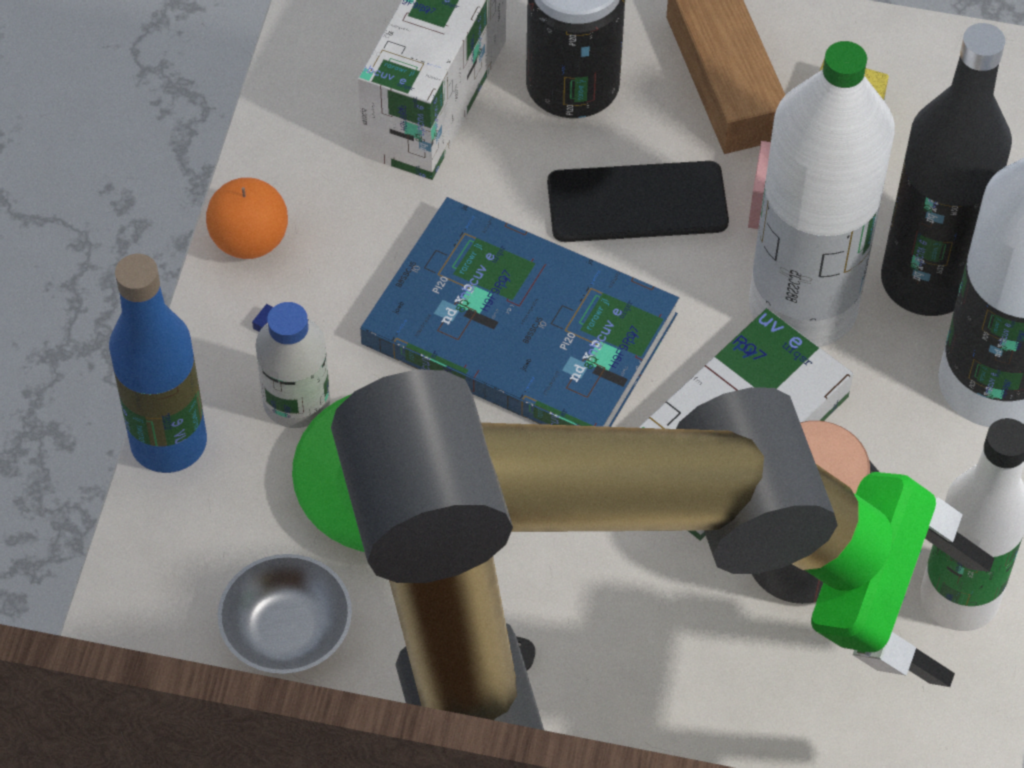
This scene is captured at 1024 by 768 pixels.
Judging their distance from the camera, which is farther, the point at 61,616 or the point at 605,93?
the point at 61,616

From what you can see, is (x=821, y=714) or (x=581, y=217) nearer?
(x=821, y=714)

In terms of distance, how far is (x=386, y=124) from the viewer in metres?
2.247

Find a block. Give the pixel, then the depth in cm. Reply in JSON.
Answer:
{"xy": [728, 69], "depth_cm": 229.3}

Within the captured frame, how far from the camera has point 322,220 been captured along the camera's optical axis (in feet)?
7.429

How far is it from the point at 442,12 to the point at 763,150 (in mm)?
282

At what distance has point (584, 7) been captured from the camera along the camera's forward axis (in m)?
2.207

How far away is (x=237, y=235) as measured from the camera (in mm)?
2200

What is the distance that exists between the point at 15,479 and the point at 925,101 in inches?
48.86

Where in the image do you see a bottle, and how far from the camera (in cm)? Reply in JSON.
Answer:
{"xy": [292, 366], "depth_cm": 208.9}

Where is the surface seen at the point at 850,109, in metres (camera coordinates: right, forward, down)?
(0.241, 1.980, -0.196)

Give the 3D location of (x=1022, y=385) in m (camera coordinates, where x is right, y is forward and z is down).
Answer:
(0.388, 2.112, 0.001)

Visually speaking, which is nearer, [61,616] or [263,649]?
[263,649]

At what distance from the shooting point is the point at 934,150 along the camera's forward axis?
205.9 centimetres

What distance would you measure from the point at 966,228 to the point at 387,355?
1.514 ft

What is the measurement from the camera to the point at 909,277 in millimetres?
2186

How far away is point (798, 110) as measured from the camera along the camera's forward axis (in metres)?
2.002

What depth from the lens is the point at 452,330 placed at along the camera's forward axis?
7.152ft

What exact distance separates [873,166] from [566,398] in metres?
0.308
